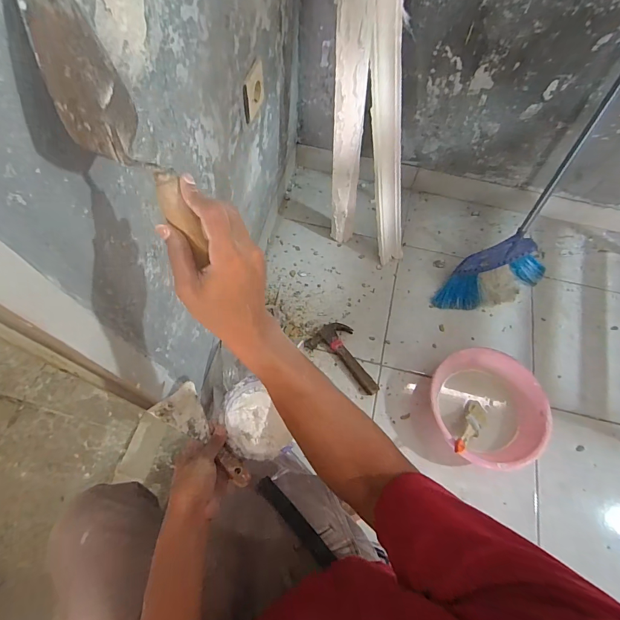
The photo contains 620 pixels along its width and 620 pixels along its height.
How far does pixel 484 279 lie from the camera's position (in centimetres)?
106.1

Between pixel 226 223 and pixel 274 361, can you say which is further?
pixel 274 361

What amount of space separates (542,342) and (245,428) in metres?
0.89

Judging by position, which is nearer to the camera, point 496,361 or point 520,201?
point 496,361

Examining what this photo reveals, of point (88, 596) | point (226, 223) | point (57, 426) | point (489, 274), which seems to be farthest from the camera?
point (489, 274)

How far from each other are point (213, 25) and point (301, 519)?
72.8 cm

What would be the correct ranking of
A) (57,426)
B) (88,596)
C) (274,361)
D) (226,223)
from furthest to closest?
1. (57,426)
2. (88,596)
3. (274,361)
4. (226,223)

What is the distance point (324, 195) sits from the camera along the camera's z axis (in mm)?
1210

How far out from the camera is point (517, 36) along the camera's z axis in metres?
0.78

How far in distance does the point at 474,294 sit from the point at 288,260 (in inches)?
21.91

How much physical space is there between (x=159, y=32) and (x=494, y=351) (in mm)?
882

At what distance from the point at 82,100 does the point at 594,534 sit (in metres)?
1.20

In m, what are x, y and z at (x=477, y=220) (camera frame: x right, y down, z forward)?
(0.558, -0.297, 1.198)

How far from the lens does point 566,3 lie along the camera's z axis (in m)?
0.71

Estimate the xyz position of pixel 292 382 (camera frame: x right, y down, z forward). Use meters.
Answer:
(-0.018, 0.073, 0.365)

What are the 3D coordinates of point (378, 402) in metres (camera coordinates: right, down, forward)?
(0.174, 0.234, 0.914)

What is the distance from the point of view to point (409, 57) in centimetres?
86.0

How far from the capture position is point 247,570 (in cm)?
52.3

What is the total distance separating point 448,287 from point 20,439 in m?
1.17

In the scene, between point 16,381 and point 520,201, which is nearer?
point 16,381

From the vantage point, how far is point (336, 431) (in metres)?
0.38

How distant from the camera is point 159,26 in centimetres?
38.3

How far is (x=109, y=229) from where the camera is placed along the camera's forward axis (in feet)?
1.27
